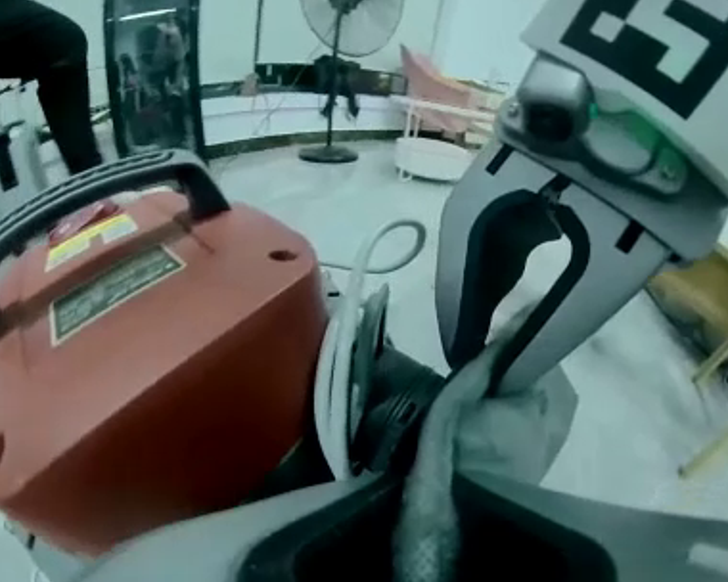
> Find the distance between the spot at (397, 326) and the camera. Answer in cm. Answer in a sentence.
The depth at the spot at (397, 326) is 74.2 cm.
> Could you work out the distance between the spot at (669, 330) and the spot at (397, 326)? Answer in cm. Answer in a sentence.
The Euclidean distance from the spot at (669, 330) to the spot at (397, 326) measures 112.2 cm.
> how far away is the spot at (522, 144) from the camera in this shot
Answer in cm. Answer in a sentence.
From the lens, the spot at (522, 144) is about 10.7 cm away.
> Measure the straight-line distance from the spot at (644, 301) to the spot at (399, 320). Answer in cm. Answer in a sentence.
The real-world distance between the spot at (644, 301) and the spot at (399, 320) is approximately 112.0 cm.
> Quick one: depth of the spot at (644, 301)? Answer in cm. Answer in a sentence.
The spot at (644, 301) lies at roughly 89.7 cm from the camera.
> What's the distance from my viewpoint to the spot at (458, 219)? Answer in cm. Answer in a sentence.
The range from the camera to the spot at (458, 219) is 13.4 cm.
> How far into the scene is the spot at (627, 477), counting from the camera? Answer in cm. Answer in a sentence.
The spot at (627, 477) has a depth from the camera of 37.8 cm.
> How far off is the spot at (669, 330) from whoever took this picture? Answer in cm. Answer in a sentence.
The distance from the camera to the spot at (669, 330) is 75.8 cm.
